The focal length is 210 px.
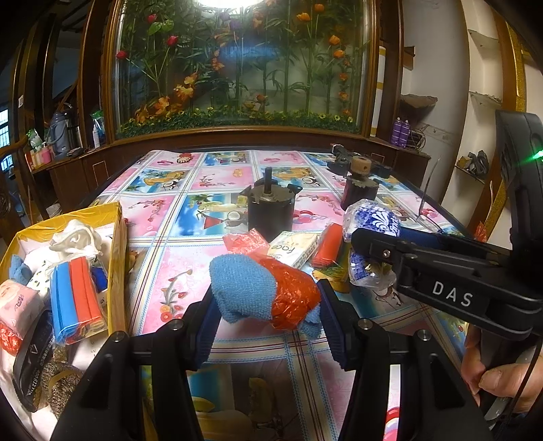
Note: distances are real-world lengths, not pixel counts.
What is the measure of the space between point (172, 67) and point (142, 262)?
4.457 ft

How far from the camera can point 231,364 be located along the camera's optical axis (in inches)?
5.37

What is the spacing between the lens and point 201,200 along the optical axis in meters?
0.35

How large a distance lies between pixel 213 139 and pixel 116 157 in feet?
2.37

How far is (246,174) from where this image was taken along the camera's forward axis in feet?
1.49

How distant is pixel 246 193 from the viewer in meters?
0.25

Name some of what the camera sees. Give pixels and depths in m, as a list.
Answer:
- white packet (293, 249): 0.207 m

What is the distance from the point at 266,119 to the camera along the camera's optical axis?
123.6cm

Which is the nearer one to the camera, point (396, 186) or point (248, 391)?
point (248, 391)

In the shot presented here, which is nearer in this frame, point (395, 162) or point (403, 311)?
point (403, 311)

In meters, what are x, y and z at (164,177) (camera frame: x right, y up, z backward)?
(-0.253, 0.120, -0.438)

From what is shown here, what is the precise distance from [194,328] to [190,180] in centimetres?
40.2

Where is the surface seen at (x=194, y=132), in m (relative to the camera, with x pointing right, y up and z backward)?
(-0.470, 0.589, -1.127)

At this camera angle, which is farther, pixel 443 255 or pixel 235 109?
pixel 235 109

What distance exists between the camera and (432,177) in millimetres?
1318

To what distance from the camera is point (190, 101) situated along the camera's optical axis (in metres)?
1.08

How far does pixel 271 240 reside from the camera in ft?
0.86

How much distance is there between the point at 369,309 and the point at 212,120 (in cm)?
136.6
